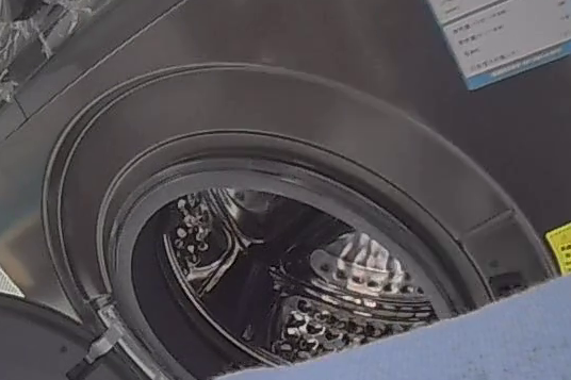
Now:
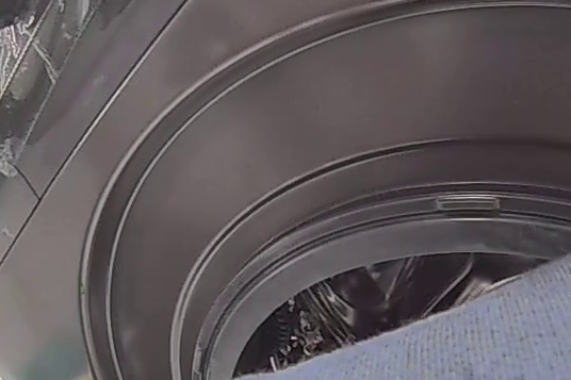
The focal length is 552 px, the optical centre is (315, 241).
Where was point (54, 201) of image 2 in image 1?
[37, 122]
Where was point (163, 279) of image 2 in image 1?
[100, 179]
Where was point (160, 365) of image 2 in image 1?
[88, 229]
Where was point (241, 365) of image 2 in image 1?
[142, 238]
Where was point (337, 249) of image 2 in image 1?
[203, 178]
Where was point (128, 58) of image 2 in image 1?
[96, 57]
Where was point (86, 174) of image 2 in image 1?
[61, 111]
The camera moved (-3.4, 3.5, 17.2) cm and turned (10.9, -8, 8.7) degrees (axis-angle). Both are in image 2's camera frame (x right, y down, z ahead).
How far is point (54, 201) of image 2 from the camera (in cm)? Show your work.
Same point in image 1: (37, 122)
Lens distortion: too large to triangulate
Estimated depth ≈ 25.6 cm
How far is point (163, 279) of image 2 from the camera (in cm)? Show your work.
Same point in image 1: (100, 179)
Lens distortion: too large to triangulate
Estimated depth ≈ 26.7 cm
